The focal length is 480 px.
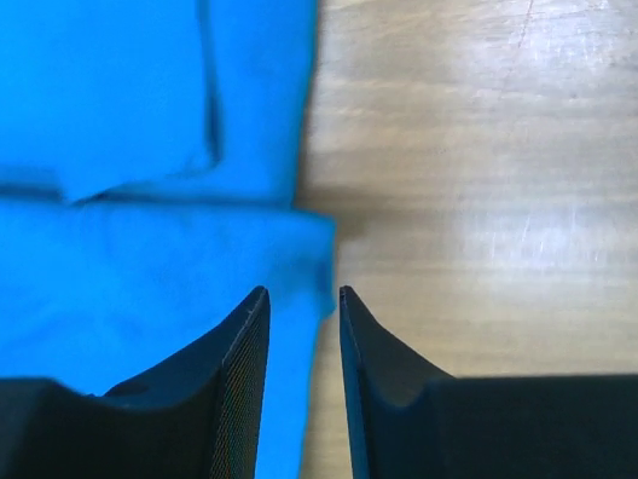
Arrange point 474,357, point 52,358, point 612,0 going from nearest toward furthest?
point 612,0 < point 474,357 < point 52,358

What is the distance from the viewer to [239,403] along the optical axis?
0.315ft

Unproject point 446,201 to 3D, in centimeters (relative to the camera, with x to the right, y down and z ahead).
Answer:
(4.9, -1.5, 18.1)

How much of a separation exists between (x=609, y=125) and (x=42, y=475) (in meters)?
0.183

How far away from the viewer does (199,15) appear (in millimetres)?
159

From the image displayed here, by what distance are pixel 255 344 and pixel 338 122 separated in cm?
9.5

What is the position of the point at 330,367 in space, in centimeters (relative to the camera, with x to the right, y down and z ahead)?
(0.5, 5.9, 21.9)

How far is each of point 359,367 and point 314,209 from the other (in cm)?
11.1

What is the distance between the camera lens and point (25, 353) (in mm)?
235

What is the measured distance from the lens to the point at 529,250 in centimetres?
18.2

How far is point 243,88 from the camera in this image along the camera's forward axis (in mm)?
166

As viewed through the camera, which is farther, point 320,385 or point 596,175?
point 320,385

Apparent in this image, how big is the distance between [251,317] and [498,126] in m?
0.112

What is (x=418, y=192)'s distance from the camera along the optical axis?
7.16 inches

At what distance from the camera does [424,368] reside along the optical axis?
0.281 ft

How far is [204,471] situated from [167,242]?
0.127 metres

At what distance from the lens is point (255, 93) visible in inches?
6.56

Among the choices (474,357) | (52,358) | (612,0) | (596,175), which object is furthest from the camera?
(52,358)

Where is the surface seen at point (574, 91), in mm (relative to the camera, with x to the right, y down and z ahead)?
(87, -50, 159)

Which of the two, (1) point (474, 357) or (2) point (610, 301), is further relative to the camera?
(1) point (474, 357)

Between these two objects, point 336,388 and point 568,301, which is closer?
point 568,301

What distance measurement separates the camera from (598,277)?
0.594 ft

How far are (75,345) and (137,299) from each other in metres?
0.062
